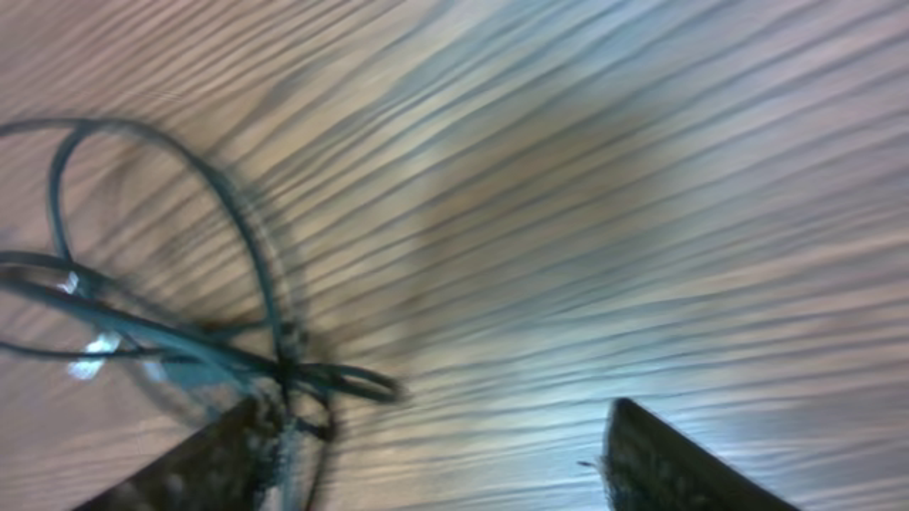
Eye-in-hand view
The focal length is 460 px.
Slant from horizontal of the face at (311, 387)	1°
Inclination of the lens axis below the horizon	69°
